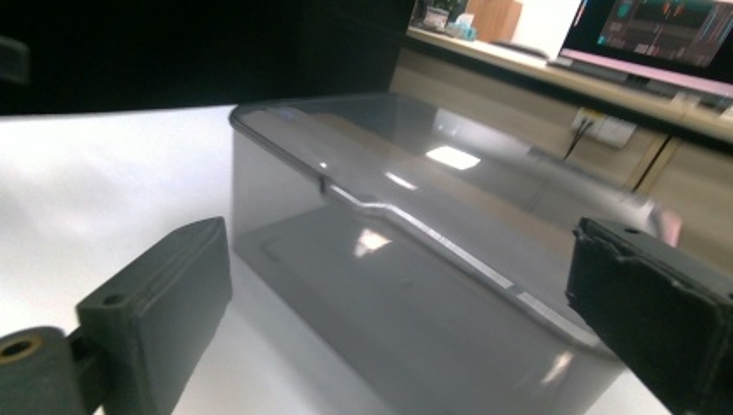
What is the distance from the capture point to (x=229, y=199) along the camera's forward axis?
0.323 meters

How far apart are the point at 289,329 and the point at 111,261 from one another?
12.4 cm

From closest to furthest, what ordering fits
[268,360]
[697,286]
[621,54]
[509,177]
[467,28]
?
[697,286] < [268,360] < [509,177] < [621,54] < [467,28]

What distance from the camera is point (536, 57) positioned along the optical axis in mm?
1719

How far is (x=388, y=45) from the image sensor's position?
126.6 centimetres

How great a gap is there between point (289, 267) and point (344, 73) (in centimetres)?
130.1

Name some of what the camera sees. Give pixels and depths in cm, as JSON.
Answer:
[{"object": "smoked translucent plastic box", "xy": [407, 286], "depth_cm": 16.0}]

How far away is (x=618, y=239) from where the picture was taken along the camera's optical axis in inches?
3.13

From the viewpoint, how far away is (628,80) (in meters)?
1.445

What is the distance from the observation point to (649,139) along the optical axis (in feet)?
3.834

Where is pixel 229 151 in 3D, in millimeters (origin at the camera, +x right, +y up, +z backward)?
(-147, 60, -403)

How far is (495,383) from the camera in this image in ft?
0.470

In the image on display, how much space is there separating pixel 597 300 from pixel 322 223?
0.129 metres

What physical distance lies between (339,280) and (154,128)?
0.337m

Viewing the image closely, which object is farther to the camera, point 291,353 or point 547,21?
point 547,21

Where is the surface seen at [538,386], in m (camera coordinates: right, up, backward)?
(0.063, -0.066, -0.136)

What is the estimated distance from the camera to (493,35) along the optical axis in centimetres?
379.1
